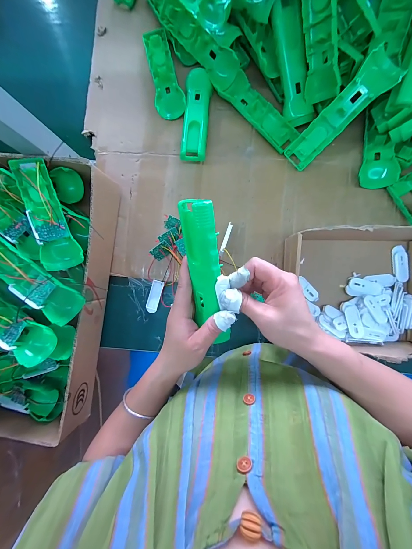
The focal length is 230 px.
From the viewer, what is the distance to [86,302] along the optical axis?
1.132 ft

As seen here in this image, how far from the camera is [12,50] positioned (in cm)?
86.3

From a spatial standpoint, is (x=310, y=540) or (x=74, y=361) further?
(x=74, y=361)

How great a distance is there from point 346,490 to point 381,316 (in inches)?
10.93

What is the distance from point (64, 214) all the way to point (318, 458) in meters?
0.41

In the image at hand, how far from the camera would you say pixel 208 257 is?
23.0 centimetres

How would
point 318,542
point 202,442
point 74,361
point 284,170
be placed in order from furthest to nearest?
1. point 284,170
2. point 74,361
3. point 202,442
4. point 318,542

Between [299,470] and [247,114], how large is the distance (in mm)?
478

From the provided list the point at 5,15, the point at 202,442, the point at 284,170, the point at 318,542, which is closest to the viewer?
the point at 318,542

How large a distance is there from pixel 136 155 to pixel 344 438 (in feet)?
1.59

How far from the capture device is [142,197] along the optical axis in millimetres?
409

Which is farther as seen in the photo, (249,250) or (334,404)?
(249,250)

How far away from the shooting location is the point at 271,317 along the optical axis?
0.735ft

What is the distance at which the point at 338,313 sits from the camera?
369 millimetres

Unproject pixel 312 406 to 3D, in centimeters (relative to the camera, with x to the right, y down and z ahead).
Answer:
(10.1, 12.6, 21.8)

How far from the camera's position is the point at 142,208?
0.41m

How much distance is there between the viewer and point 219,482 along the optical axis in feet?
0.59

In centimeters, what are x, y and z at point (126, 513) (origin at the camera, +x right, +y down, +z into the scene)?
(-6.4, 19.4, 18.6)

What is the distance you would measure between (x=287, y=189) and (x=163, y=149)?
9.08 inches

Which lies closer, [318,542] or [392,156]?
[318,542]

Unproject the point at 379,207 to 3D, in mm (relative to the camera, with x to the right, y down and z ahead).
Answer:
(287, -110, 380)

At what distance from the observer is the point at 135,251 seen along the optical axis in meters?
0.41

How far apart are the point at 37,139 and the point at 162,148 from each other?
0.612 ft
